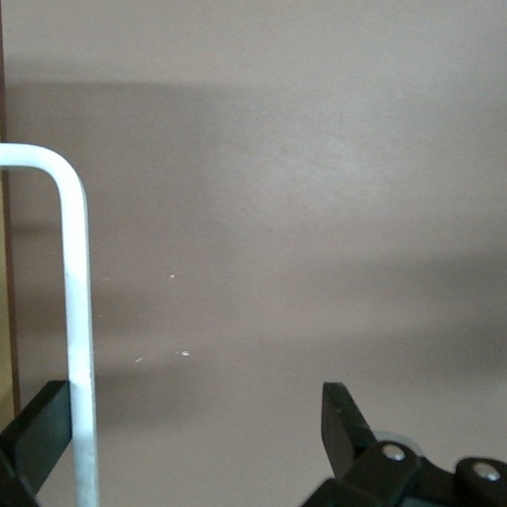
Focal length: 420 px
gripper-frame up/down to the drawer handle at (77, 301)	4.9 cm up
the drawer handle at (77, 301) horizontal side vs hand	left
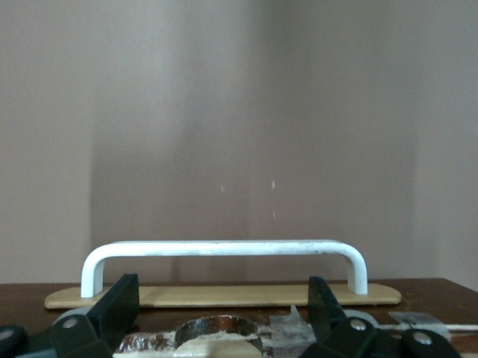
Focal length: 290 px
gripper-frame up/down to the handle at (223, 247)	1.5 cm up
